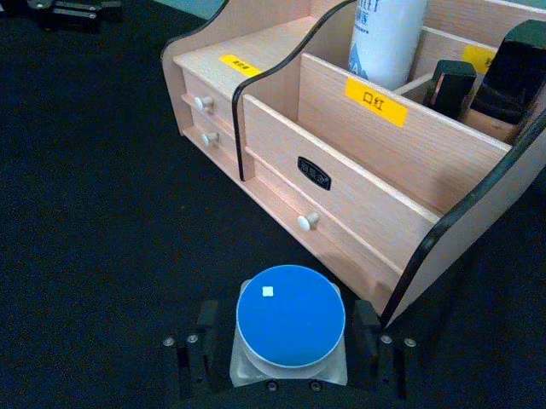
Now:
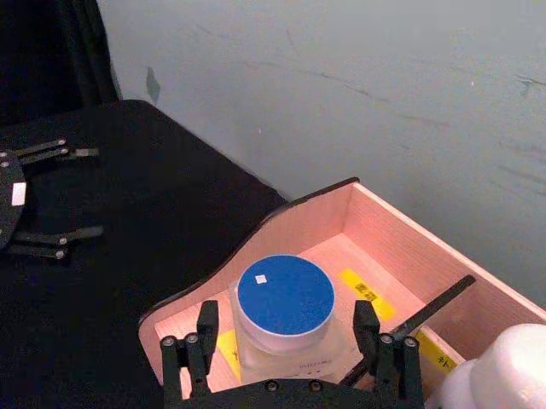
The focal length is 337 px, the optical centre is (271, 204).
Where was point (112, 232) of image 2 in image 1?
[119, 68]
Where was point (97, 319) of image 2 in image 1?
[122, 111]
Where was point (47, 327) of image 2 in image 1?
[83, 118]
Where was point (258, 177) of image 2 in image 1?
hidden
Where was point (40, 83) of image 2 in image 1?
out of view
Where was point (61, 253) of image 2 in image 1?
[93, 15]
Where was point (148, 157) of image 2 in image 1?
[138, 25]
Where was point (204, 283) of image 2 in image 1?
[205, 27]
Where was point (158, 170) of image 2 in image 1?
[150, 32]
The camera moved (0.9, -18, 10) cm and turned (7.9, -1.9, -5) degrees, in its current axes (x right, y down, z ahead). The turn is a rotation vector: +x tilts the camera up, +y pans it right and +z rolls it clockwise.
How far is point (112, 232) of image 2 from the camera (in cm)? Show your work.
In image 1: (119, 68)
Lens distortion: small
With the camera's turn undone = (119, 68) rotated by (-7.9, 1.9, 5) degrees = (149, 110)
Shift in y = 110 - 232 = -122 px
Pixels from centre = 110 - 204 = -94 px
Depth = (focal length * move down - pixels from centre * move ahead) / shift = (337 * (-18) - (-94) * 10) / (-122) = (-6066 - (-940)) / (-122) = -5126 / (-122) = 42.0 cm
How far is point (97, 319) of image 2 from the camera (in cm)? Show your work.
In image 1: (122, 111)
Lens distortion: small
With the camera's turn undone = (122, 111) rotated by (-7.9, 1.9, 5) degrees = (146, 149)
Shift in y = 149 - 319 = -170 px
Pixels from centre = 149 - 204 = -55 px
Depth = (focal length * move down - pixels from centre * move ahead) / shift = (337 * (-18) - (-55) * 10) / (-170) = (-6066 - (-550)) / (-170) = -5516 / (-170) = 32.4 cm
